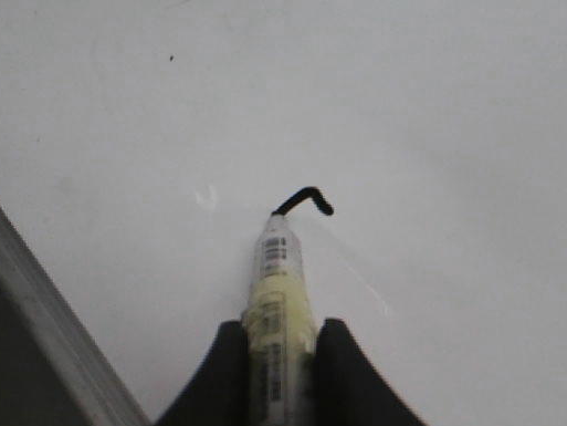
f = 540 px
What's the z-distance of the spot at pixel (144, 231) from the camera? 20.8 cm
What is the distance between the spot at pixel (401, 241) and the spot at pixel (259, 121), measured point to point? 7.7 cm
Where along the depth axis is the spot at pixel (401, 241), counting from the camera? 19.7 cm
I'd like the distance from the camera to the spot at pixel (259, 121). 22.5 cm
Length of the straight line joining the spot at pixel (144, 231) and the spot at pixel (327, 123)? 8.5 cm
